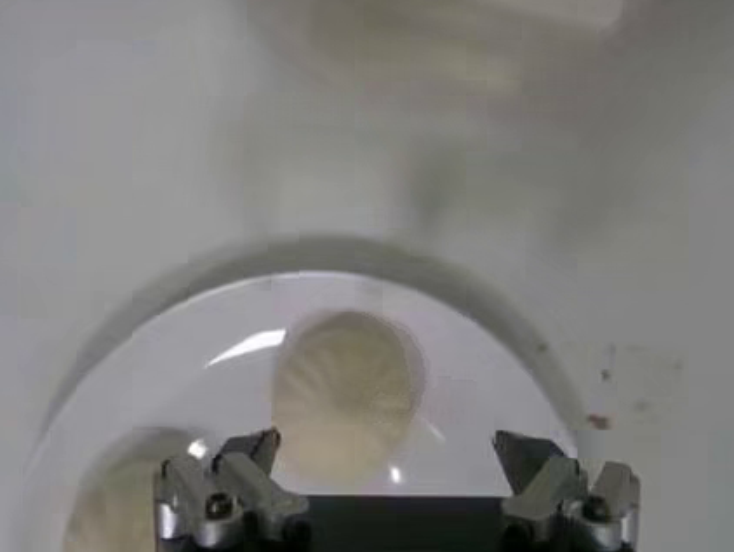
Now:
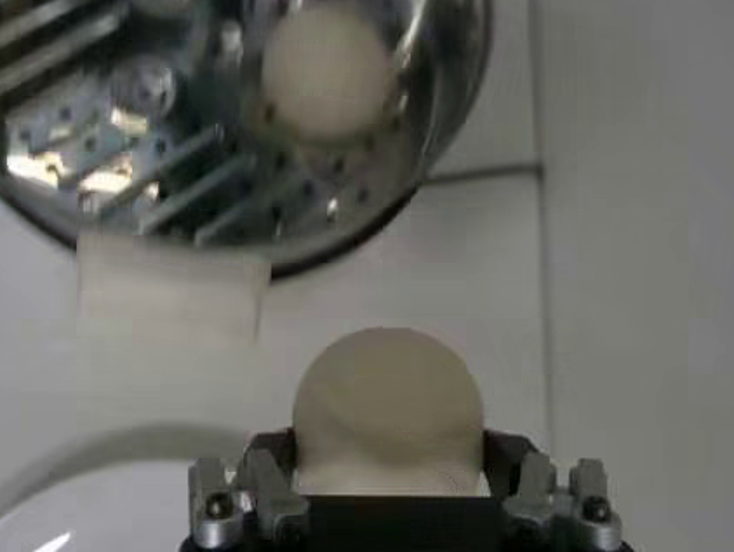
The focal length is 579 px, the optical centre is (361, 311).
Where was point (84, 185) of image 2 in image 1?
out of view
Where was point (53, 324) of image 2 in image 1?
[220, 90]
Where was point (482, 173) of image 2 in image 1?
out of view
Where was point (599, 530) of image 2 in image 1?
on the gripper
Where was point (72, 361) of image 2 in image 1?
[241, 139]
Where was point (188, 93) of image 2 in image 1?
out of view
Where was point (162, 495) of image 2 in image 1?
[346, 316]
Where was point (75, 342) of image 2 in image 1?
[247, 115]
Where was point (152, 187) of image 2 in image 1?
out of view
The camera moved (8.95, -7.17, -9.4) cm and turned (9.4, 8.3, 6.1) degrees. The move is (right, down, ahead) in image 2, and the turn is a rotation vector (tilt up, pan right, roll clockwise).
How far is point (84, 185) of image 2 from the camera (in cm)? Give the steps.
In image 1: out of view, so can't triangulate
Depth by eye ~ 30.9 cm
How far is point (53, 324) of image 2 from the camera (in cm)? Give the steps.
In image 1: (220, 90)
Lens distortion: small
Corrected for the turn = (220, 90) rotated by (-9.4, -8.3, -6.1) degrees = (118, 206)
Parallax in y = 206 - 324 = -118 px
Pixels from centre = 206 - 311 = -105 px
Depth = (focal length * move down - pixels from centre * move ahead) / parallax = (579 * (-7.17) - (-105) * (-9.4)) / (-118) = (-4151.43 - 987) / (-118) = -5138.43 / (-118) = 43.5 cm
